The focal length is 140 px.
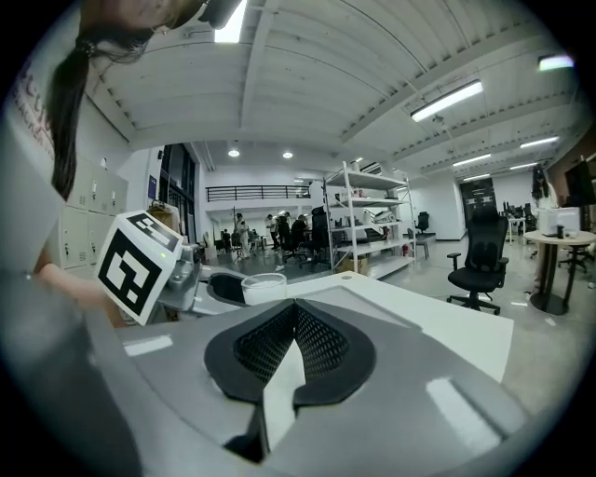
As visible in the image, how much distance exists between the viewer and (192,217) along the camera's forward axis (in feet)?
15.954

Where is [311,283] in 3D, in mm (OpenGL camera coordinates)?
(64, -238, -683)

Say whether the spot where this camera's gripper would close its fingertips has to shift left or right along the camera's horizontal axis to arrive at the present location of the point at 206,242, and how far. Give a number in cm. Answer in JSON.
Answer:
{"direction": "left", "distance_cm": 381.6}

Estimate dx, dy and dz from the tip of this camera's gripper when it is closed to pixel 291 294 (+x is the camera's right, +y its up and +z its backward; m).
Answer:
(-0.024, -0.187, -0.444)

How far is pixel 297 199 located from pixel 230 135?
14.376 feet

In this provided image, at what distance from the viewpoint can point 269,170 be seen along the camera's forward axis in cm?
571.0

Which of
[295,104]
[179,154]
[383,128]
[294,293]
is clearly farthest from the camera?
[179,154]

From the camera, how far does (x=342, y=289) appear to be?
0.510m

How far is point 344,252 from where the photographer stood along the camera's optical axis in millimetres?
2047

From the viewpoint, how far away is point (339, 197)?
2161mm

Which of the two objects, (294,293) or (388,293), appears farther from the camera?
(294,293)

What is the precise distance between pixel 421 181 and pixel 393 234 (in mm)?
3081

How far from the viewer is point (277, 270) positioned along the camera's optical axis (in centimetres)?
251.3

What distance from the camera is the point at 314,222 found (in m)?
2.721

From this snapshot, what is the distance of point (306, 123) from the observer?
77.12 inches

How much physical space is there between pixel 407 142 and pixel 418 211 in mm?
3023

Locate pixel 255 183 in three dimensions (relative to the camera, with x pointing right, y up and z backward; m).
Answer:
(-1.835, 2.268, -5.653)

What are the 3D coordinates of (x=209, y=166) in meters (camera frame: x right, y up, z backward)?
(-4.125, 3.222, -5.456)

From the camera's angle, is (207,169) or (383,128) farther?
(207,169)

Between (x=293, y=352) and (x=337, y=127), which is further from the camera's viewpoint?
(x=337, y=127)

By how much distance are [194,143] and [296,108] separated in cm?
453.9

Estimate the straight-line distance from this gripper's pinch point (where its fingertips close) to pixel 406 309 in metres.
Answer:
0.425

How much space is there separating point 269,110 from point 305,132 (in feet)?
2.402

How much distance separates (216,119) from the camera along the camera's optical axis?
4.866 ft

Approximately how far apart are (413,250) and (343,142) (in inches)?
104.49

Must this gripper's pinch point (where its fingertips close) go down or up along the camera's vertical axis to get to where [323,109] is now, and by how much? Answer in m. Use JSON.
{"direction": "up", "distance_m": 1.929}

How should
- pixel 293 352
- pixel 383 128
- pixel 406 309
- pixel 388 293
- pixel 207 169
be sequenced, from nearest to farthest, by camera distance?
pixel 293 352 → pixel 406 309 → pixel 388 293 → pixel 383 128 → pixel 207 169
